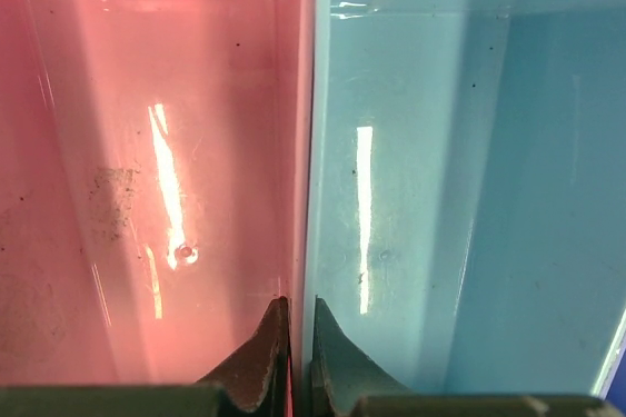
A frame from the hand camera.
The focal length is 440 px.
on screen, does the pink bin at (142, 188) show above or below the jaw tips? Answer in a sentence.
The pink bin at (142, 188) appears above the jaw tips in the image.
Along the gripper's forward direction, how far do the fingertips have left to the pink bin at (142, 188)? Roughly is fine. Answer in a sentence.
Measured along the approach axis, the fingertips are short of the pink bin at (142, 188) by 3 cm.
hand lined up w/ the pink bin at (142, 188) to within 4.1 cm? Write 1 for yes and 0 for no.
0
